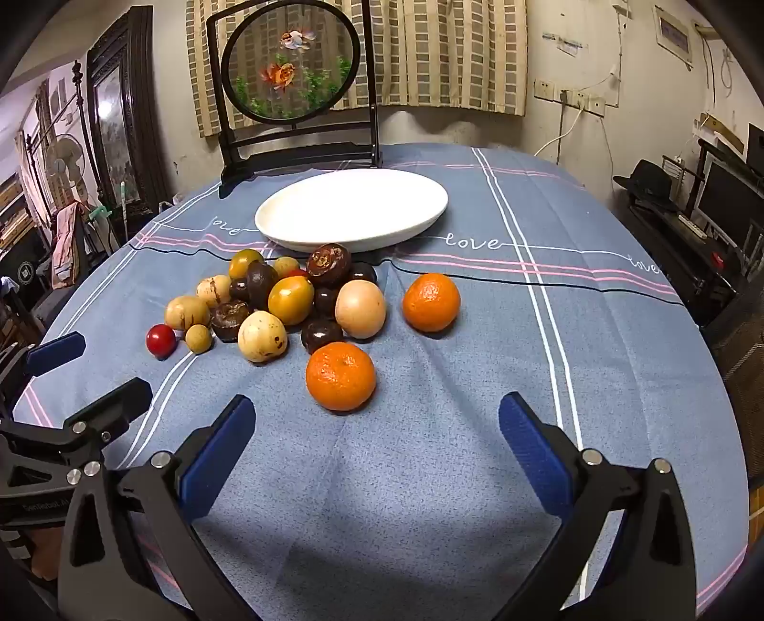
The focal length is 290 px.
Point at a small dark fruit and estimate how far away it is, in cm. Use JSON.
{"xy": [319, 333], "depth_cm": 21.3}
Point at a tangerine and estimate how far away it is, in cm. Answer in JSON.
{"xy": [340, 378], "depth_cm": 17.0}
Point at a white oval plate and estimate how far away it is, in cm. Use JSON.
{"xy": [362, 210], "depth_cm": 39.3}
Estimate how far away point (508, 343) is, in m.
0.21
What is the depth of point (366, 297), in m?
0.22
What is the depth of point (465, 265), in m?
0.29
